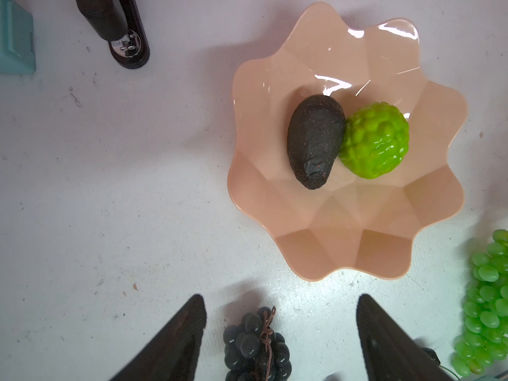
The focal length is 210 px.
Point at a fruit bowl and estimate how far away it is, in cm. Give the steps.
Position in the image: (353, 231)
Edges: (235, 139), (449, 146)
Size in pixels = sqrt((449 - 235)^2 + (146 - 139)^2) = 214 px
Physical size: about 23.2 cm
Depth = focal length * physical size / size in pixels = 210 * 23.2 / 214 = 22.8 cm
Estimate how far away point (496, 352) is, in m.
0.275
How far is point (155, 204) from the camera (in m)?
0.238
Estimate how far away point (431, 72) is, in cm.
29.3
